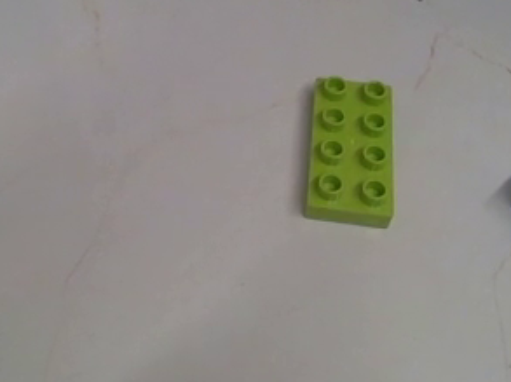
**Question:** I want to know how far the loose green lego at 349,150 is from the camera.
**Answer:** 26.4 cm.

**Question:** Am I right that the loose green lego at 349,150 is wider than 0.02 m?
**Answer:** Yes.

